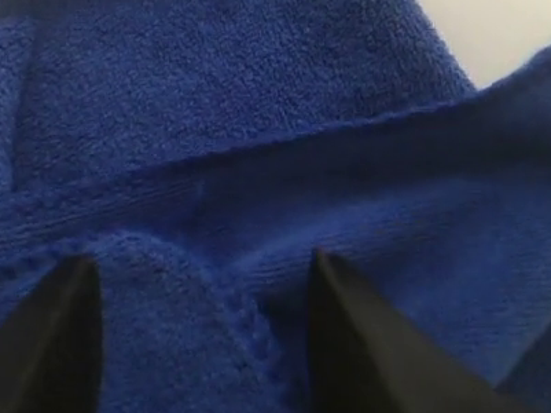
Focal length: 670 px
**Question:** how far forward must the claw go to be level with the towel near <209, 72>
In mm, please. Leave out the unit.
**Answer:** 60

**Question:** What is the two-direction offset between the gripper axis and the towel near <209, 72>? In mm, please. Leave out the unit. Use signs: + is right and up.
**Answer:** [2, 25]

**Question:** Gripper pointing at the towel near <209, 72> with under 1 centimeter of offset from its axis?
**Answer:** No.

